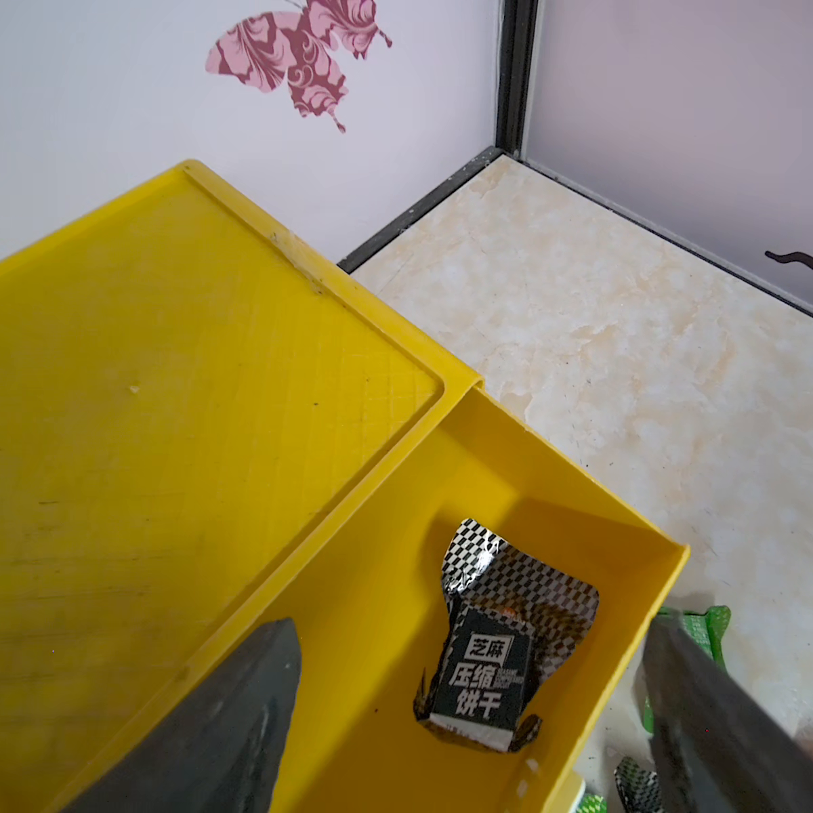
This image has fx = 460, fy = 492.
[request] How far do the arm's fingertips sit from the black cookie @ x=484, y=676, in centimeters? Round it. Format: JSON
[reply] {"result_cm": 10}
